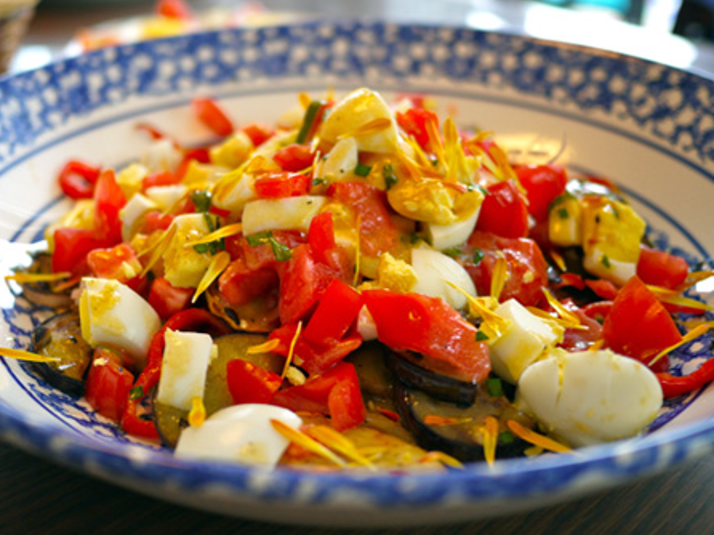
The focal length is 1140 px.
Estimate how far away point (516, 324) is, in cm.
33.0
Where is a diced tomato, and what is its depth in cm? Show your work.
Location: (429, 332)
Opposite edges: (362, 293), (489, 369)
Size in the image = √((489 - 362)² + (369 - 293)²) = 148 px
Physical size ≈ 4.2 cm
Distance = focal length × physical size / size in the image = 1140 × 4.2 / 148 = 32.4 cm
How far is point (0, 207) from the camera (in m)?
0.407
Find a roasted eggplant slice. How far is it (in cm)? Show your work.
Location: (460, 423)
Opposite edges: (399, 410), (527, 442)
Size in the image = √((527 - 399)² + (442 - 410)²) = 132 px
Physical size ≈ 3.7 cm
Distance = focal length × physical size / size in the image = 1140 × 3.7 / 132 = 32.0 cm
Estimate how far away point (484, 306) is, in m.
0.341
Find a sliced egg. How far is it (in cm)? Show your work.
Location: (589, 396)
Opposite edges: (517, 390), (661, 401)
Size in the image = √((661 - 517)² + (401 - 390)²) = 144 px
Physical size ≈ 3.9 cm
Distance = focal length × physical size / size in the image = 1140 × 3.9 / 144 = 30.9 cm
